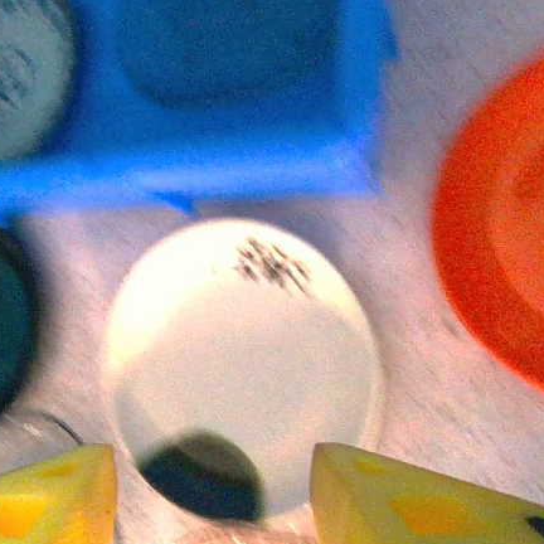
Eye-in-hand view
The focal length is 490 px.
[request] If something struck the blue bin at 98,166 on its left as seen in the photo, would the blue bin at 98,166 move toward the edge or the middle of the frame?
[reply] the middle
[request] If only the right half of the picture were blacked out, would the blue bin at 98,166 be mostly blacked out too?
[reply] no
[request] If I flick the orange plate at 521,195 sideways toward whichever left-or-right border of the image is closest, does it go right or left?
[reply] right
